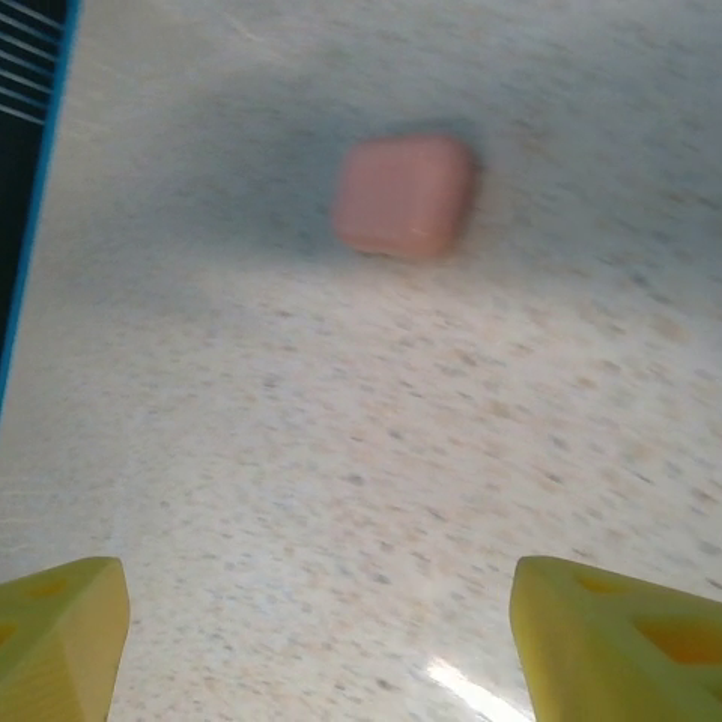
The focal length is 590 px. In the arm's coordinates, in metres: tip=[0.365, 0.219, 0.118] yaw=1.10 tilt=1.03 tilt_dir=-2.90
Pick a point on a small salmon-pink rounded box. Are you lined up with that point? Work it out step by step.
Small salmon-pink rounded box: at (408, 187)
Spot straight below the gripper: (599, 552)
Offset right in the picture ≈ -0.040 m
Offset up in the picture ≈ 0.122 m
Picture right, in the arm's axes = (cos(yaw), sin(yaw)) = (cos(1.10), sin(1.10)) = (0.454, 0.891)
Picture up, in the arm's axes = (-sin(yaw), cos(yaw)) = (-0.891, 0.454)
Move = offset right * picture right + offset up * picture up = -0.040 * (0.454, 0.891) + 0.122 * (-0.891, 0.454) = (-0.127, 0.020) m
Target = tip + move = (0.365, 0.219) + (-0.127, 0.020) = (0.238, 0.239) m
Distance to move = sqrt((-0.127)^2 + 0.020^2) = 0.129 m
Lined up (within 0.02 m)? 0.129 >= 0.02, so no
